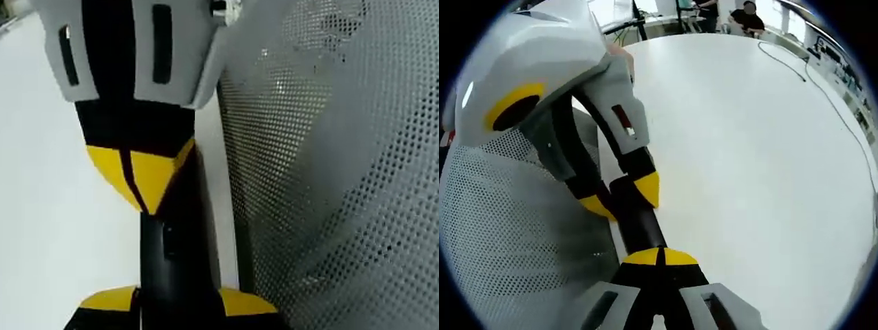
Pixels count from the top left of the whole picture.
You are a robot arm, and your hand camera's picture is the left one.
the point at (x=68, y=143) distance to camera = 17.1 cm
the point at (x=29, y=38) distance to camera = 28.9 cm
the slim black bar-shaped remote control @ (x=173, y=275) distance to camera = 11.6 cm
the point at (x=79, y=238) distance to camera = 13.0 cm
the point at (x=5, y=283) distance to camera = 9.9 cm
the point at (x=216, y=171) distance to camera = 17.3 cm
